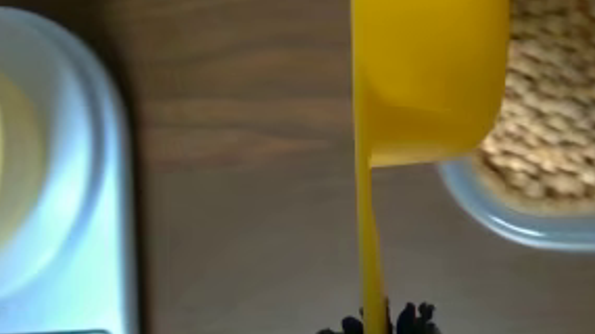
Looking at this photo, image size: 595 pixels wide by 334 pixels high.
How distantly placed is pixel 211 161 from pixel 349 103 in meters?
0.07

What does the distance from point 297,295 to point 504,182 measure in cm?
12.1

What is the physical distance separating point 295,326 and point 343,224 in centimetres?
5.3

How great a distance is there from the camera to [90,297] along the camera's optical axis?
32.4 centimetres

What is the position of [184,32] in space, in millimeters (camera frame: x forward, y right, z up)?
(349, -56, 68)

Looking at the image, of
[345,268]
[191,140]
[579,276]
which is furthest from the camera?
[191,140]

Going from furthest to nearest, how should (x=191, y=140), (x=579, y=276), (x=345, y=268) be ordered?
(x=191, y=140) → (x=345, y=268) → (x=579, y=276)

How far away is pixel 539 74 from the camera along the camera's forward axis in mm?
245

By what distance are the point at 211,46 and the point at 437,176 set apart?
0.426 ft

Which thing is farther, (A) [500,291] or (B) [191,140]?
(B) [191,140]

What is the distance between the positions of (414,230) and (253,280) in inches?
3.15

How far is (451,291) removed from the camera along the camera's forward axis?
0.30 meters

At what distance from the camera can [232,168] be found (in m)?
0.34

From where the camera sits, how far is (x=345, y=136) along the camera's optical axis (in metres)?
0.32

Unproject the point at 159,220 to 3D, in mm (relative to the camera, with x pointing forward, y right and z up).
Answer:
(343, -66, -26)

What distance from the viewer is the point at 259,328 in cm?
32.5

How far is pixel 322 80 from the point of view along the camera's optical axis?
0.33 m

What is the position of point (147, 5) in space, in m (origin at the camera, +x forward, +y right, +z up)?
(0.355, -0.076, 0.084)

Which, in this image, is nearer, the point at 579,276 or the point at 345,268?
the point at 579,276

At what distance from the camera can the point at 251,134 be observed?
0.33 meters

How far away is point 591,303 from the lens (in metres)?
0.29

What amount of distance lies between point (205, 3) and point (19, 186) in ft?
0.41

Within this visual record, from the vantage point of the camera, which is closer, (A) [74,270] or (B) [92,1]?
(A) [74,270]
